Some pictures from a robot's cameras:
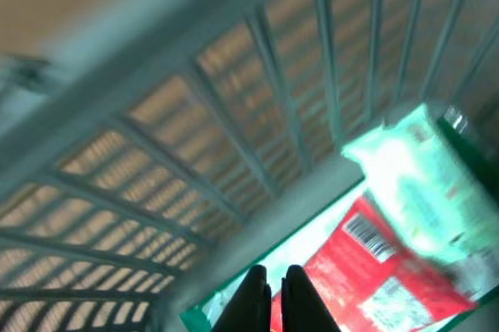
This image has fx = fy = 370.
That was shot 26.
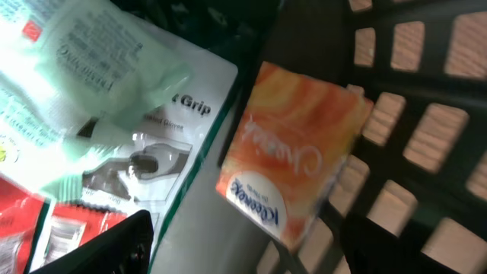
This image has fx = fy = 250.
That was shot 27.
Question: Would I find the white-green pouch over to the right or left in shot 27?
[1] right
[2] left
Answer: 2

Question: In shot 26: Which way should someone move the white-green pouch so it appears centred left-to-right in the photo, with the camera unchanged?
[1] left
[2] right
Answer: 1

